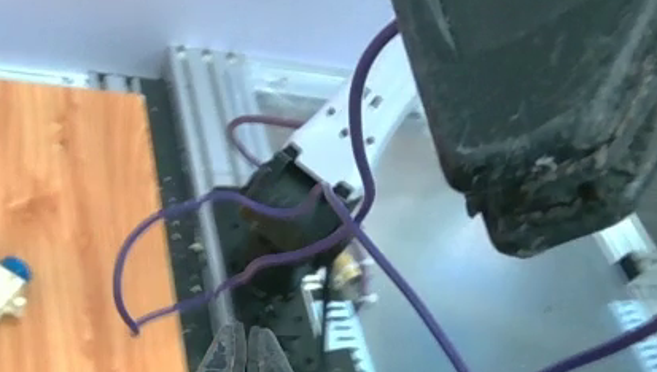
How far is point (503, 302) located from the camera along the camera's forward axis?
2.391 feet

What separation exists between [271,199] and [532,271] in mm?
385

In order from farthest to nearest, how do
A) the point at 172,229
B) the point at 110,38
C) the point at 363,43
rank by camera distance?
the point at 363,43 → the point at 110,38 → the point at 172,229

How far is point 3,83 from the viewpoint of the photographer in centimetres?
65.0

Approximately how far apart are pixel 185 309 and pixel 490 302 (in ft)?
1.064

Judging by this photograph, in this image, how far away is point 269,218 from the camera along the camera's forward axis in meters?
0.519

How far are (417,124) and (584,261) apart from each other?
254 millimetres

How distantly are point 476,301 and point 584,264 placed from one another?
0.615 feet

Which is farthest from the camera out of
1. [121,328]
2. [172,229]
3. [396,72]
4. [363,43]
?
[363,43]

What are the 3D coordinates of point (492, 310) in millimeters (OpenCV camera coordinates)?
(165, 129, 714)

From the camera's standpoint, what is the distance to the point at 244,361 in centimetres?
11.4

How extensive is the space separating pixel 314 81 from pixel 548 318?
1.248 feet

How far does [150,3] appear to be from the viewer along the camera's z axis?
0.739 metres

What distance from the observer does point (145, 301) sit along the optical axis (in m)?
0.555

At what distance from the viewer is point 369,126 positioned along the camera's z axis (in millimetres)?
493

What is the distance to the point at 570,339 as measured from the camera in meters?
0.733

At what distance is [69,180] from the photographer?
0.604m

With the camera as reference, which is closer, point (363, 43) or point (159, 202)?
point (159, 202)

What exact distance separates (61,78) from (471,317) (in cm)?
49.9

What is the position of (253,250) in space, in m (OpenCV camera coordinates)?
(-0.063, 0.054, 0.570)

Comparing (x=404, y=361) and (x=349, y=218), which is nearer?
(x=349, y=218)

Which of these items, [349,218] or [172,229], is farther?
[172,229]

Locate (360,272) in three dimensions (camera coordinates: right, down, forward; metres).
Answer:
(0.028, 0.083, 0.655)
